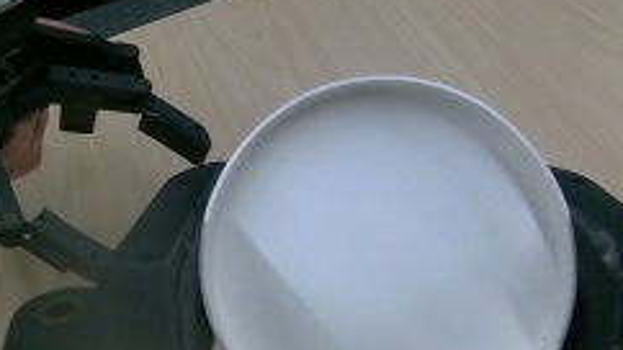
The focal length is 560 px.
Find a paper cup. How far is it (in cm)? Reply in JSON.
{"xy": [387, 258], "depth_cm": 8.2}
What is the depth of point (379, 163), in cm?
8.3
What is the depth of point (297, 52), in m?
0.456
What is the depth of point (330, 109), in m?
0.084
